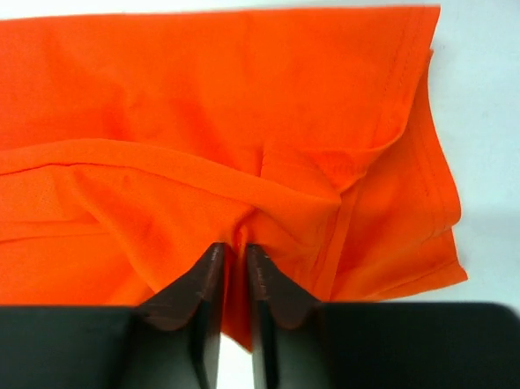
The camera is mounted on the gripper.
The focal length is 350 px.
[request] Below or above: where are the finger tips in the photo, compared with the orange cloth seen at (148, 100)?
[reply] below
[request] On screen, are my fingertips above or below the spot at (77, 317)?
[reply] above
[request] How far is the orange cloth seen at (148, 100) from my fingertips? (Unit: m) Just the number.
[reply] 0.117
